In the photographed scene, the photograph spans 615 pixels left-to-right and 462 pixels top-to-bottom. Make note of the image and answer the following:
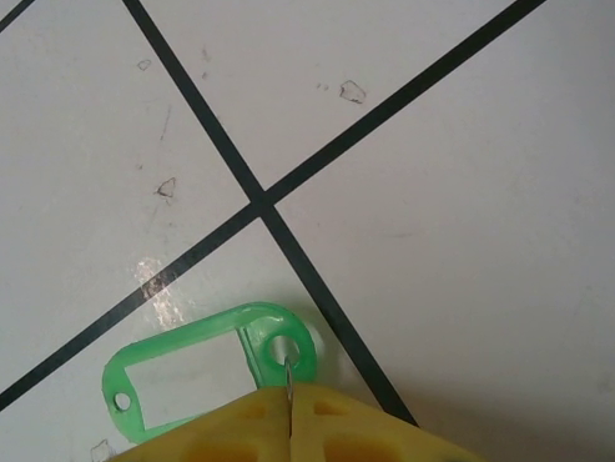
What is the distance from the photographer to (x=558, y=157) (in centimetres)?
9.4

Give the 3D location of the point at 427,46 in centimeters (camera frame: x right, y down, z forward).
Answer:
(2.5, -3.9, 10.5)

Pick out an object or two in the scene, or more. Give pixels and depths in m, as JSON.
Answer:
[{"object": "green tag", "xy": [251, 346], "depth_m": 0.101}]

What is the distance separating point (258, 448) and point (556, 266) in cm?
6.1

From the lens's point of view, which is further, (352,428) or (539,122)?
(539,122)

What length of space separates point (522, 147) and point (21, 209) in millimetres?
124

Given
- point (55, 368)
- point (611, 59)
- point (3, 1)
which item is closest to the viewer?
point (611, 59)

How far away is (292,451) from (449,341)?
4.1 cm

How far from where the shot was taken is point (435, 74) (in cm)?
10.4

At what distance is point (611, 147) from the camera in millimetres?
92

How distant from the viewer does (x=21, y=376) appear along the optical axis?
12.0 cm

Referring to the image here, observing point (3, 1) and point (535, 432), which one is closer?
point (535, 432)

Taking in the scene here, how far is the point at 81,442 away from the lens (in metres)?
0.112

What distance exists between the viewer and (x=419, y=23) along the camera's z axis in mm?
107

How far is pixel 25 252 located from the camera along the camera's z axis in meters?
0.126

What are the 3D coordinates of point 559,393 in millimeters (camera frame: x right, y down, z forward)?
(44, 28, 87)

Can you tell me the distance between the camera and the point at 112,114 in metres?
0.126

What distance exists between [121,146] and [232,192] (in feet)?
0.114
